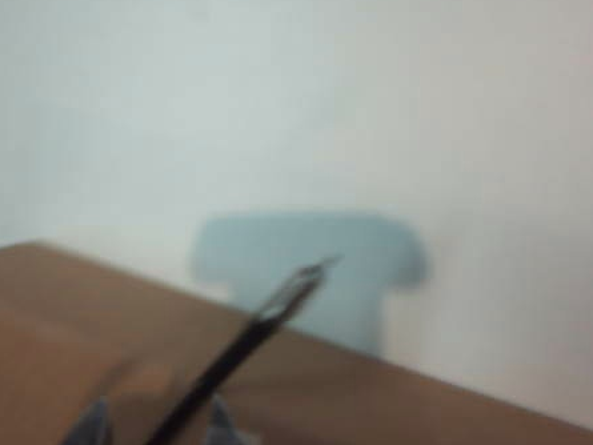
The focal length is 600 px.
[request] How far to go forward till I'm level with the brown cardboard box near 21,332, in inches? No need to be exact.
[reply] ~3 in
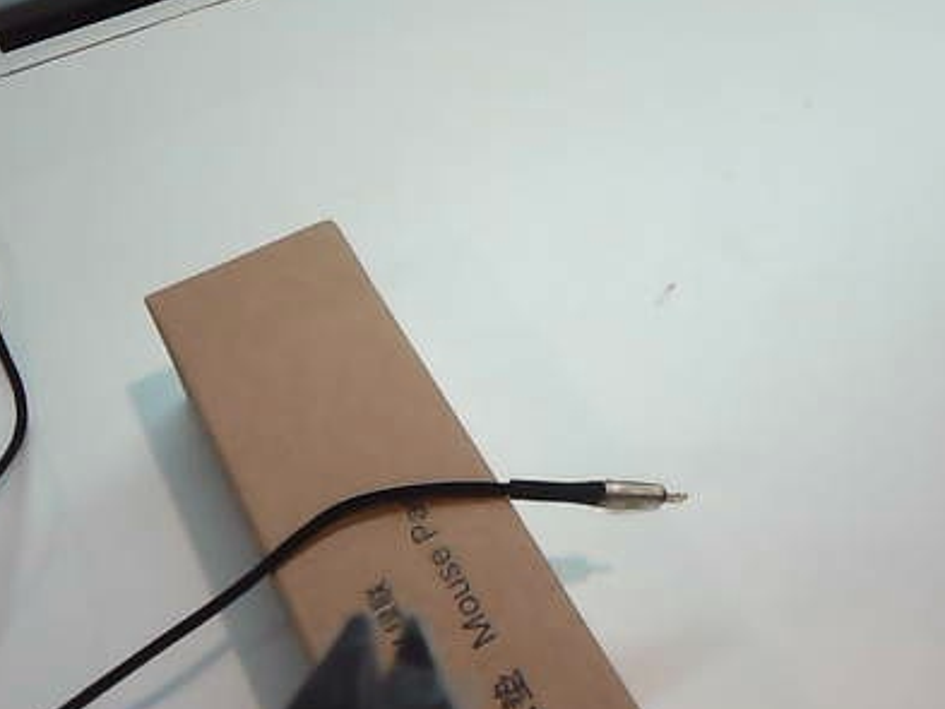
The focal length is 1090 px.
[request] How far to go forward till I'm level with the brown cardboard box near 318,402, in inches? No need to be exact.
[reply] ~8 in
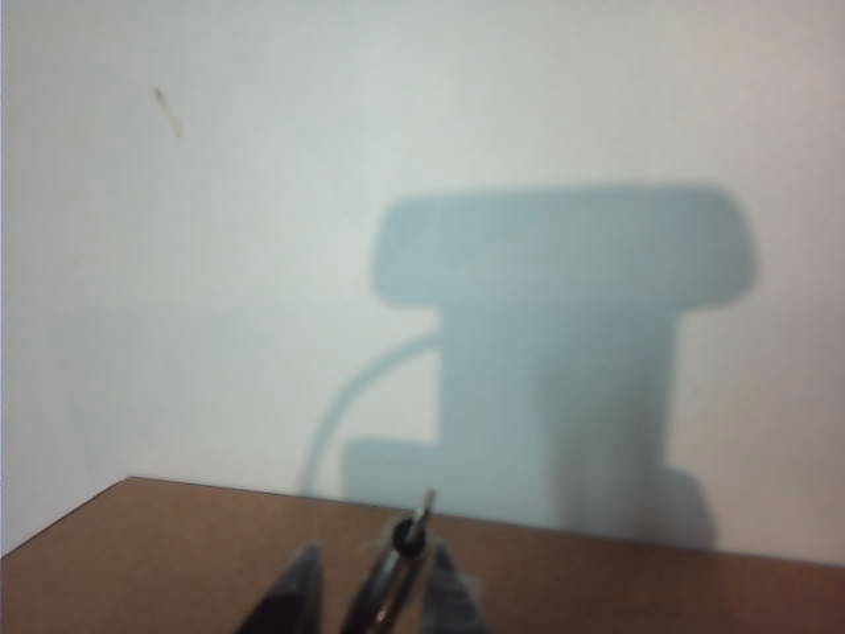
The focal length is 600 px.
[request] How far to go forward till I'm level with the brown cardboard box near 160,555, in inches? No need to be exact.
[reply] ~2 in
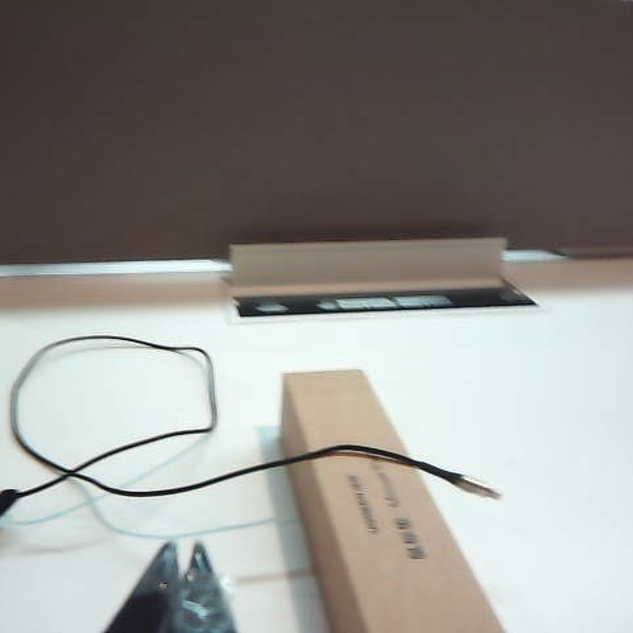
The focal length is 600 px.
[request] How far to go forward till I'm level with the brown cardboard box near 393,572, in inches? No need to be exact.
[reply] ~6 in
